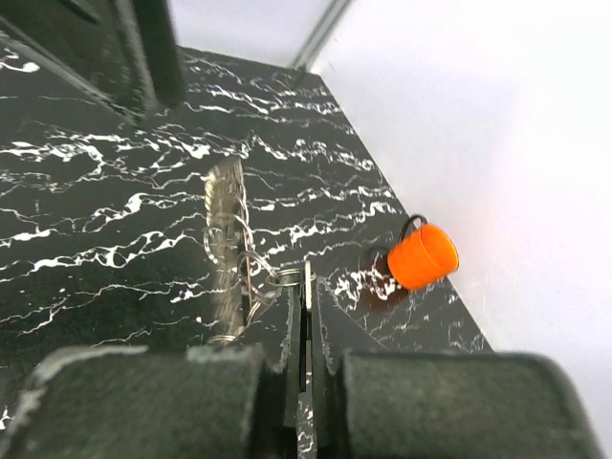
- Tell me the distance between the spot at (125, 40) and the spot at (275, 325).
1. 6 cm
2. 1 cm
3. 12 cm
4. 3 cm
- 3
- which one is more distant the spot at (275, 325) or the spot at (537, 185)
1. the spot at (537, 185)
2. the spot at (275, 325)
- 1
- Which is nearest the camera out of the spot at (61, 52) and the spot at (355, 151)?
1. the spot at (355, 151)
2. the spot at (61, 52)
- 2
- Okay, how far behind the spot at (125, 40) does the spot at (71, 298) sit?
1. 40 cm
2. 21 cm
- 2
